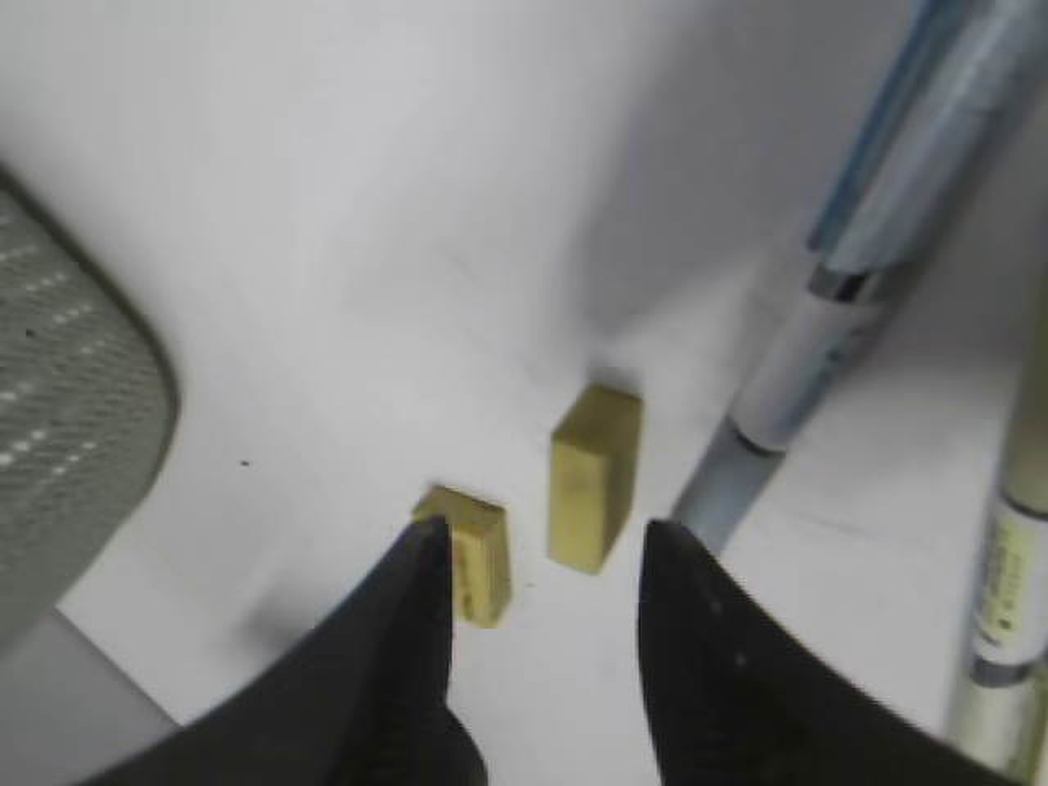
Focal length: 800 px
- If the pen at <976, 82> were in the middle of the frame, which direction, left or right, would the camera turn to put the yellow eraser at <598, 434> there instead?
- Left.
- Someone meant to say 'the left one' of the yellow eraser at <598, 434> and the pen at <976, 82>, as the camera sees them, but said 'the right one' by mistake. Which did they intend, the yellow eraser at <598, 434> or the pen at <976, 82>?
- The yellow eraser.
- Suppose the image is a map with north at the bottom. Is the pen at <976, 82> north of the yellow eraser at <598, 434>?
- No.
